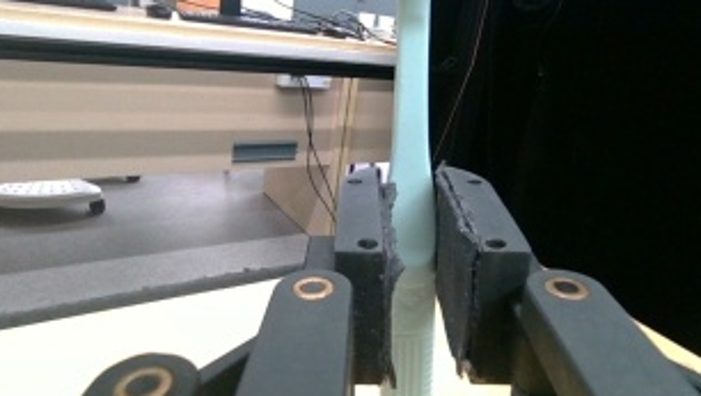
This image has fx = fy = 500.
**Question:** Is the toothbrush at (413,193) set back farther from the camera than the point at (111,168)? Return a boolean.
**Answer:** false

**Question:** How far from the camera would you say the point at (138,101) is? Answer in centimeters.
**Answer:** around 132 cm

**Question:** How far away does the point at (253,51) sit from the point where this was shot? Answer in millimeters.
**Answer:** around 1133 mm

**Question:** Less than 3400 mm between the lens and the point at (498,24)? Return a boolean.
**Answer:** true

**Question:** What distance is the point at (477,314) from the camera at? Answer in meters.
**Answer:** around 0.08 m

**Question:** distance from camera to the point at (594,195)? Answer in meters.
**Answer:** around 1.28 m

